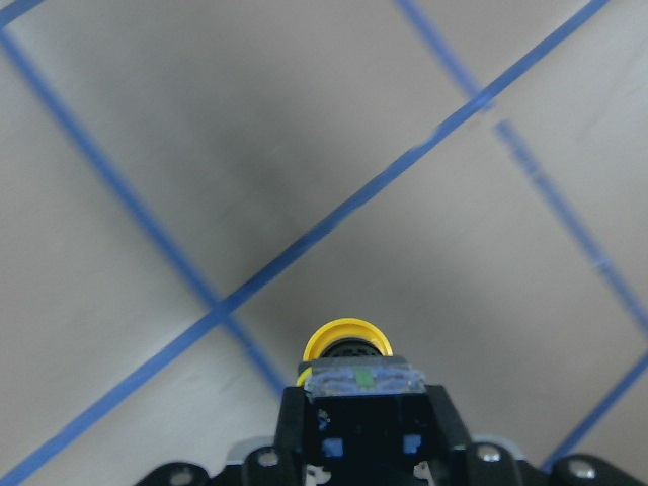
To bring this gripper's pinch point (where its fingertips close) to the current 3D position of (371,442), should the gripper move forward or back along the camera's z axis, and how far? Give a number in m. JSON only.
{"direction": "back", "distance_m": 0.027}

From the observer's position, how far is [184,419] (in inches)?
11.77

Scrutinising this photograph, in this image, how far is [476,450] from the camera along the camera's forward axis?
113 mm

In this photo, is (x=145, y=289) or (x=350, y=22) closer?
(x=145, y=289)

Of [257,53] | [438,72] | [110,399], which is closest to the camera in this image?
[110,399]

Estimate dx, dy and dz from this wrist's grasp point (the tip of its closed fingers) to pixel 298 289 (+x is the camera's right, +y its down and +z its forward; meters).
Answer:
(-0.032, -0.027, 0.160)

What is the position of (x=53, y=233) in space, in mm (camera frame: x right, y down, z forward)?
(-172, -7, 296)

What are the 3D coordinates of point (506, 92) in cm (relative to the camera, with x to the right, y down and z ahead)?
(13.8, -11.7, 36.1)

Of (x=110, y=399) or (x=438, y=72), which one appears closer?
(x=110, y=399)

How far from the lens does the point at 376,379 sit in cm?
14.4

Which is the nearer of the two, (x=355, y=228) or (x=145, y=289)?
(x=145, y=289)

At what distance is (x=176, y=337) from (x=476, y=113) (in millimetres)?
268

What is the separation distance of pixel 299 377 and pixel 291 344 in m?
0.145

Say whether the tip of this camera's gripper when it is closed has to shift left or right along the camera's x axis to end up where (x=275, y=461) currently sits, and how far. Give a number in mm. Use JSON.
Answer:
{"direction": "left", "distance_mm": 24}

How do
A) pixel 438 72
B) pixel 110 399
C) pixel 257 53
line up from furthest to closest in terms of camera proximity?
pixel 438 72, pixel 257 53, pixel 110 399

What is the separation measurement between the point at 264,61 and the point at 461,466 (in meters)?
0.294

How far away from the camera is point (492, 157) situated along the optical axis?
35.4 cm

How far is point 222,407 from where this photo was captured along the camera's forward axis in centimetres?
30.4

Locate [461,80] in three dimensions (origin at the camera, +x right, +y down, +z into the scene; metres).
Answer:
(0.102, -0.124, 0.355)

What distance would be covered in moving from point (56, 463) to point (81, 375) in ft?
0.176

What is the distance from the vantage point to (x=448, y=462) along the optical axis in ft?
0.390

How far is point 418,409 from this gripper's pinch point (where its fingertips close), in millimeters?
31

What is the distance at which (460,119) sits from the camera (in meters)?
0.352

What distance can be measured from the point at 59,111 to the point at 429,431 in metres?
0.298

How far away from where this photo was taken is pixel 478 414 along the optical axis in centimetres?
33.4

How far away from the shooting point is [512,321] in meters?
0.346

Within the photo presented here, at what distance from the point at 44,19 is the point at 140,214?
0.143 meters
